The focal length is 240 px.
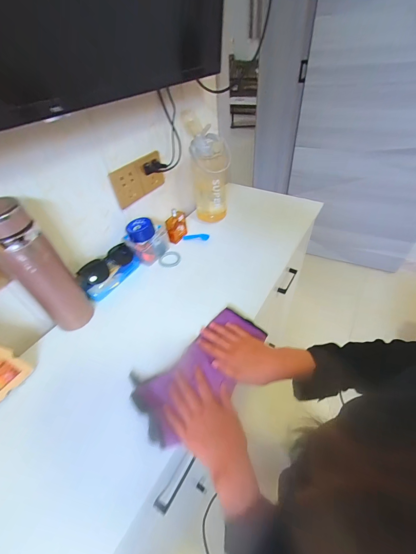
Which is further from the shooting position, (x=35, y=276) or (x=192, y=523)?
(x=192, y=523)

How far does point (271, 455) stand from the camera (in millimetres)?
958

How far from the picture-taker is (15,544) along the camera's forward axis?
0.361 metres

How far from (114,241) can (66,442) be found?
0.448m

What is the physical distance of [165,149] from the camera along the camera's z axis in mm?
688

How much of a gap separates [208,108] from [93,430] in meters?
0.945

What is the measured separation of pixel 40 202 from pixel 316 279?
193.1 centimetres

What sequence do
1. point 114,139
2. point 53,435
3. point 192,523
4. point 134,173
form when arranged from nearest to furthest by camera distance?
point 53,435 < point 114,139 < point 134,173 < point 192,523

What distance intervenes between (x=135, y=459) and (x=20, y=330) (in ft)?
1.164

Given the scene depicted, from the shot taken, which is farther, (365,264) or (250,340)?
(365,264)

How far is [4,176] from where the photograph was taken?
435 mm

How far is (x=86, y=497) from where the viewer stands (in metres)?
0.435

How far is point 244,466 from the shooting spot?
1.053 ft

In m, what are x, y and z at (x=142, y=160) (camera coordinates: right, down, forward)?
(-0.170, -0.303, 0.636)

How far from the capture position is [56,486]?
42.7 cm

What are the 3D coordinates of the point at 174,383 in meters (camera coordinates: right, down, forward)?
(-0.057, 0.184, 0.421)

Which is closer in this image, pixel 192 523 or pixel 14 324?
pixel 14 324

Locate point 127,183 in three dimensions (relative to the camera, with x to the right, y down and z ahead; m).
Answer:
(-0.199, -0.230, 0.604)

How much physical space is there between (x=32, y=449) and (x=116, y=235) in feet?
1.550

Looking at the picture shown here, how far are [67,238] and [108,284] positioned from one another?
0.444 feet

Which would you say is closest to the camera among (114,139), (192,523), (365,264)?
(114,139)

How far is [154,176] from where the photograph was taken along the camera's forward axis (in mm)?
669

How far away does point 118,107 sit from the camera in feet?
1.757
